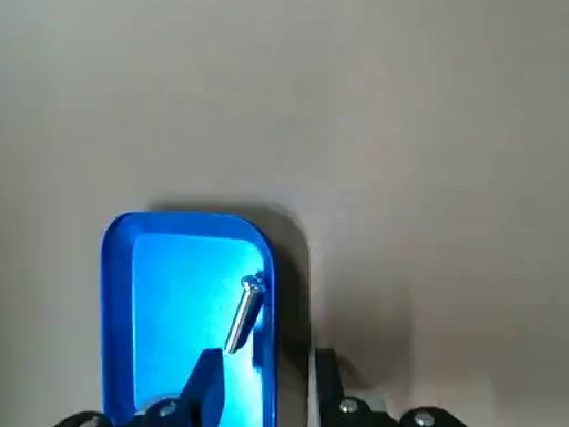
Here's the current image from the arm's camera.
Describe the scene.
A blue, round-cornered container sits on a plain greyish-beige surface, with a shiny metal piece inside it. Black gripper parts with visible screws reach in from the bottom edge, and shadows fall to the right of the container.
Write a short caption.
Gripper over a metal part in a blue tray
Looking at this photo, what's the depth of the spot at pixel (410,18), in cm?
14.2 cm
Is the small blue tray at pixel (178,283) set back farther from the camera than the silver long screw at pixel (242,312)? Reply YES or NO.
YES
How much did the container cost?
Can't tell from the photo.
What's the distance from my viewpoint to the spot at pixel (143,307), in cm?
19.7 cm
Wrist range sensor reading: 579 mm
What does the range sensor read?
The wrist range sensor reads 579 mm.
